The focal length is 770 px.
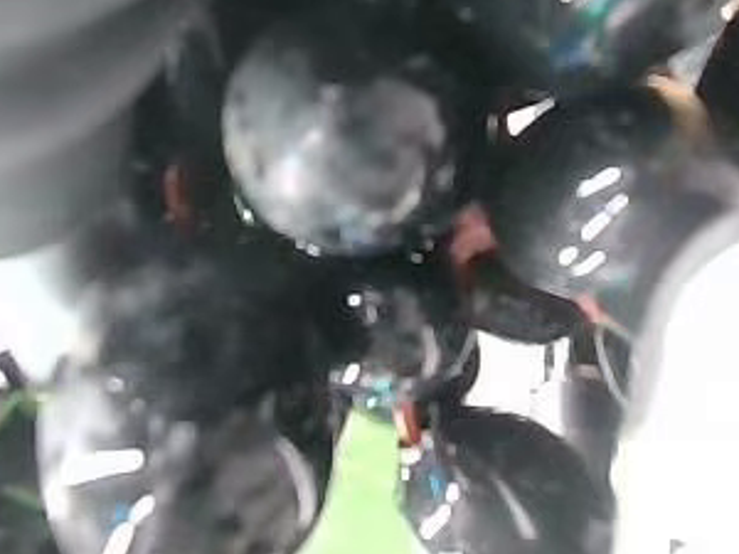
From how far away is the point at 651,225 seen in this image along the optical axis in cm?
7.1

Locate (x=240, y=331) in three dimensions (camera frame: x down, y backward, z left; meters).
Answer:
(0.005, -0.073, 0.012)

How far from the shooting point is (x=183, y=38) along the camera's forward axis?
7.0 centimetres

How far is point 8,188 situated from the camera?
6.3cm

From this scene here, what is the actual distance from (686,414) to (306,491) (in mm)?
36

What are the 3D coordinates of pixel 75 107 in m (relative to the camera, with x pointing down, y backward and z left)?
(-0.013, -0.060, 0.023)

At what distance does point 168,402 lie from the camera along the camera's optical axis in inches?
2.76

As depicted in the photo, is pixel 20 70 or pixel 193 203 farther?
pixel 193 203

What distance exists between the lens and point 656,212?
71 millimetres

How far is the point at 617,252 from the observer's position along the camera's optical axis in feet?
0.239

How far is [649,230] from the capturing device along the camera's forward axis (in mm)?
72

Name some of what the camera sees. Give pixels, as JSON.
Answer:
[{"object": "berries", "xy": [341, 129]}]

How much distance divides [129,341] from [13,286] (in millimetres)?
11

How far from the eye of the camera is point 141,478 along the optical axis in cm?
7.0

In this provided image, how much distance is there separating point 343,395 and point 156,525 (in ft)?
0.081
